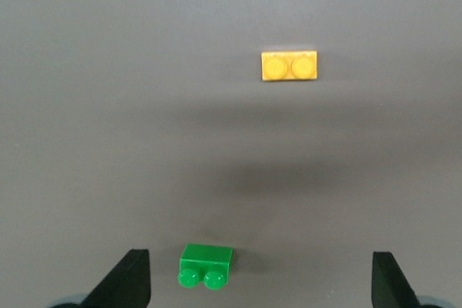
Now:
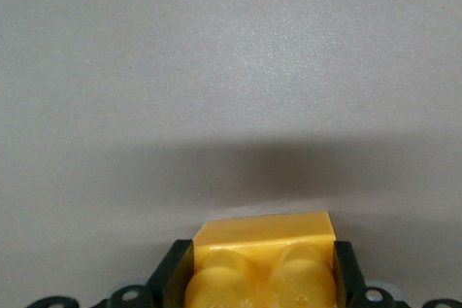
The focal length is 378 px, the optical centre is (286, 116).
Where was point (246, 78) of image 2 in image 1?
out of view
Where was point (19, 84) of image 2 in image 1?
out of view
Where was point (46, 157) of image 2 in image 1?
[199, 21]
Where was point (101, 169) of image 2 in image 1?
[223, 28]
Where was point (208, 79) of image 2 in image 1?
out of view
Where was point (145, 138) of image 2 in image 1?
[242, 15]
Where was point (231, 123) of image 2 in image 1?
[280, 10]
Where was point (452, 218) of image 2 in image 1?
[370, 56]
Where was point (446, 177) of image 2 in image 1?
[369, 39]
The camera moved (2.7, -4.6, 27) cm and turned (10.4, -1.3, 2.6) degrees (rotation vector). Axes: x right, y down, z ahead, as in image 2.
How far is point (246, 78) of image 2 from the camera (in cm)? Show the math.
In image 1: out of view, so can't triangulate
Depth ≈ 18.8 cm
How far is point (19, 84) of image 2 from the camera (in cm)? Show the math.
In image 1: out of view, so can't triangulate
Depth ≈ 18.8 cm
